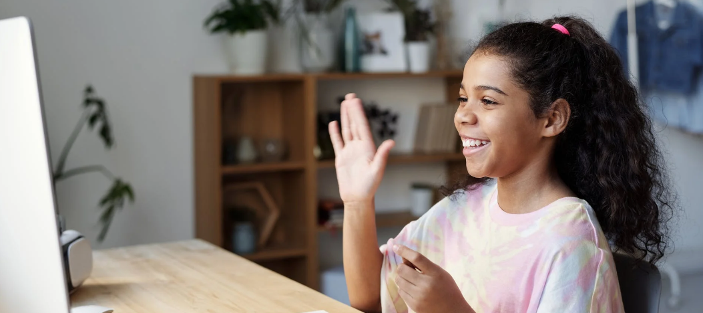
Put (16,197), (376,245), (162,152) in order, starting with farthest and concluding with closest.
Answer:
1. (162,152)
2. (376,245)
3. (16,197)

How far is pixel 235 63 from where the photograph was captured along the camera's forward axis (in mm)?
3201

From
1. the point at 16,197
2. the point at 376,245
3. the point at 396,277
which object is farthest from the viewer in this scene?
the point at 376,245

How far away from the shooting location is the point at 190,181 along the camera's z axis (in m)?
3.31

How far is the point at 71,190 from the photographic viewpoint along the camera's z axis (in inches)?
120

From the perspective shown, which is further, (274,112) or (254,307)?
(274,112)

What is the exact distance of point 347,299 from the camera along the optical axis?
276 cm

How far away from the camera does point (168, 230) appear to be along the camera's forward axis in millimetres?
3283

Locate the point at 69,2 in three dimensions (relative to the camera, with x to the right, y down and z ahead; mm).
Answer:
(-1140, -621, 2984)

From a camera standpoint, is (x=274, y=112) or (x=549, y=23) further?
(x=274, y=112)

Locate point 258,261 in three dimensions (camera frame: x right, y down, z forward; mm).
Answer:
(-423, 479, 3365)

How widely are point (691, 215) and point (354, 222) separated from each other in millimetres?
2506

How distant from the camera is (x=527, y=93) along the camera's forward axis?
3.99 feet

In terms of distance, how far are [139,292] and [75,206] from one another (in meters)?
1.83

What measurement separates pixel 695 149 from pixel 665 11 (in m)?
0.68

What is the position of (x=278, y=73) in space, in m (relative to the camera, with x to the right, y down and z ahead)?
(-0.32, -0.36, 3.27)

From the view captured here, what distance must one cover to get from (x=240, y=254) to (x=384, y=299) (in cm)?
189

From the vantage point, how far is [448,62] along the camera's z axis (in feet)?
11.9

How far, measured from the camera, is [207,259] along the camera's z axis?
1.67m

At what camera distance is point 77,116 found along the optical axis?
303 centimetres

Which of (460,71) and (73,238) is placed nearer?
(73,238)

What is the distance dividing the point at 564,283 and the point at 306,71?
2.35 meters

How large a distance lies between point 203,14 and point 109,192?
0.87 metres
